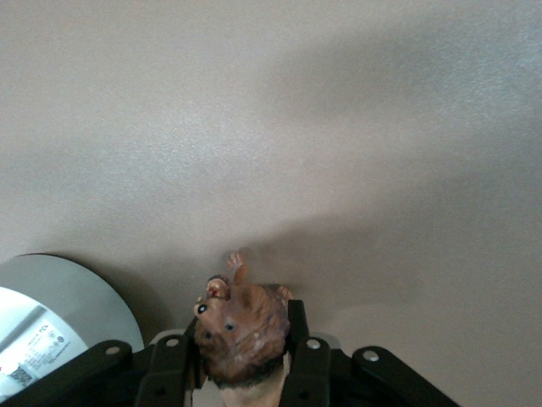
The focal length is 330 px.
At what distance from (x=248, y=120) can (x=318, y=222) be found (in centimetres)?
6.1

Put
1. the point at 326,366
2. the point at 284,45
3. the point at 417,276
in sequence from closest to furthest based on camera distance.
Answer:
the point at 326,366 < the point at 284,45 < the point at 417,276

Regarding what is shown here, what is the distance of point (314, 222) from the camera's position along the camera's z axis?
0.549 ft

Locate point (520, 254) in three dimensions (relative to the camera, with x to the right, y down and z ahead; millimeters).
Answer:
(120, 23, 158)

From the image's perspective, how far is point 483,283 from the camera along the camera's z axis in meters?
0.165

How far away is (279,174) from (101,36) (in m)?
0.108

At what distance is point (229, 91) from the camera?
156 millimetres

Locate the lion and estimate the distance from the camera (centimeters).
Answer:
[241,326], 11.4 centimeters

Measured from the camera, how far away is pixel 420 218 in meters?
0.160

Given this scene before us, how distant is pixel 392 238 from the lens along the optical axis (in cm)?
16.5

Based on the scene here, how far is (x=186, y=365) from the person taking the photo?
10.4 centimetres

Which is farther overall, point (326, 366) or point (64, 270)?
point (64, 270)

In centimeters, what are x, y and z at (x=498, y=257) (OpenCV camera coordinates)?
(11.1, 2.5, 16.0)

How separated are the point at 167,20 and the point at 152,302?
0.491 feet

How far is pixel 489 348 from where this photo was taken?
0.173 meters

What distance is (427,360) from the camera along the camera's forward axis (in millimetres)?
180

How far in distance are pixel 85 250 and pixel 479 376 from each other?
0.760 ft
